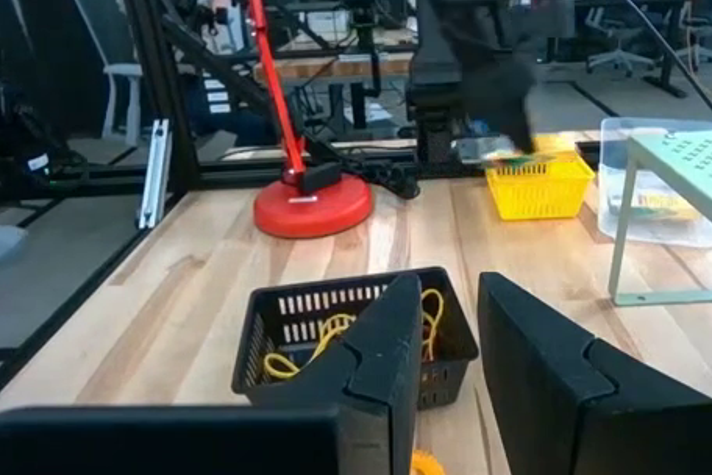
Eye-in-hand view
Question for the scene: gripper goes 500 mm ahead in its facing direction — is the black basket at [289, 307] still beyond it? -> No
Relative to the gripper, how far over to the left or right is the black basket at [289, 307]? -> Roughly 0.106 m left for the black basket at [289, 307].
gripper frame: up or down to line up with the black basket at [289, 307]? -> For pointing at the black basket at [289, 307], the required vertical shift in the gripper's frame is down.
